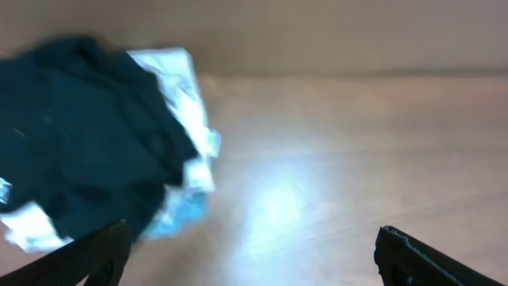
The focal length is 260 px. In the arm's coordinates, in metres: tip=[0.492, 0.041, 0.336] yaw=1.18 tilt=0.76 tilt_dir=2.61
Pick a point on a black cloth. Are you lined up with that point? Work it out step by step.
Black cloth: at (96, 143)
Where the gripper would land if lowered straight down: (225, 225)
Gap right in the image ≈ -0.148 m
Gap up in the image ≈ 0.086 m
Image right, in the arm's axes = (cos(yaw), sin(yaw)) = (cos(1.18), sin(1.18)) = (0.381, 0.925)
Image up, in the arm's axes = (-sin(yaw), cos(yaw)) = (-0.925, 0.381)
Move = gap right × image right + gap up × image up = -0.148 × (0.381, 0.925) + 0.086 × (-0.925, 0.381) = (-0.136, -0.104) m
Goal = tip + move = (0.492, 0.041) + (-0.136, -0.104) = (0.356, -0.063) m
Distance to move = √((-0.136)² + (-0.104)²) = 0.171 m
Lined up (within 0.02 m)? 0.171 ≥ 0.02, so no
